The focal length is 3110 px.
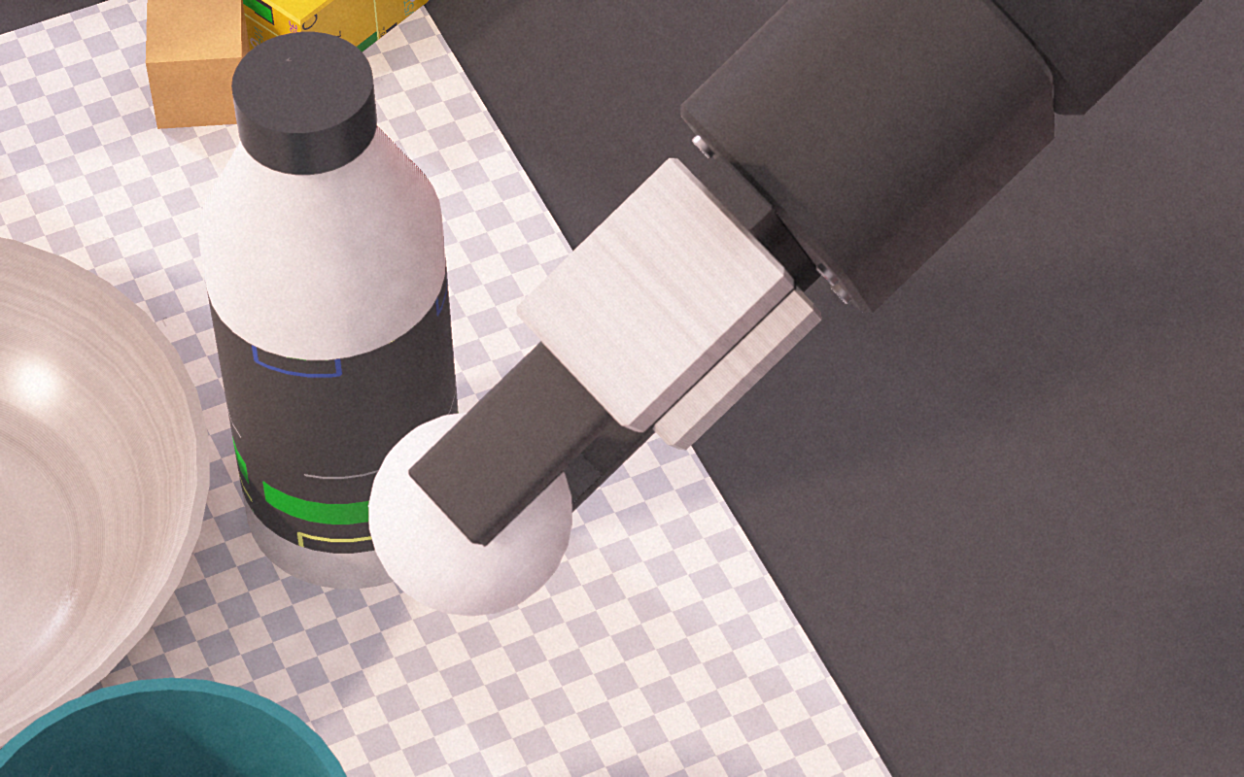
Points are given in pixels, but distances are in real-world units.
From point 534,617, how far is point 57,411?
0.132 meters

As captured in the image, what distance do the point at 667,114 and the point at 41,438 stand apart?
0.650 feet

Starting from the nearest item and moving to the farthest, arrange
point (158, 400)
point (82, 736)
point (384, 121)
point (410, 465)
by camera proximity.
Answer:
point (410, 465), point (82, 736), point (158, 400), point (384, 121)

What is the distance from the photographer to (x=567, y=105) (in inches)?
33.96

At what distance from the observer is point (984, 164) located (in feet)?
1.916

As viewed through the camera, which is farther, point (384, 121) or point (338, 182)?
point (384, 121)

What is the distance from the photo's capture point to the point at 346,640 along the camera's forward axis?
74.9cm

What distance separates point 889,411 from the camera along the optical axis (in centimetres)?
79.4

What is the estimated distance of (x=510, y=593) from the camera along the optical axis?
0.600 metres

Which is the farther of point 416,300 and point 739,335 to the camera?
point 416,300

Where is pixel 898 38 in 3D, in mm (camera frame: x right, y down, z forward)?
(49, -63, 557)

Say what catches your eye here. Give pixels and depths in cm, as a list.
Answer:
- bottle (323,303): 67.7 cm

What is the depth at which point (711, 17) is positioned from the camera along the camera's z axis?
2.898ft

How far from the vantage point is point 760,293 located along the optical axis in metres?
0.562

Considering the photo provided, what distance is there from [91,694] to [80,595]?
105mm

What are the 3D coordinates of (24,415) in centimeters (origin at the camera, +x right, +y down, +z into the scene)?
(-15.0, 0.7, 78.2)

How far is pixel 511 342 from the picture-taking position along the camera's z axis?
807 mm

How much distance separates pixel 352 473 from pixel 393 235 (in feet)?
0.231
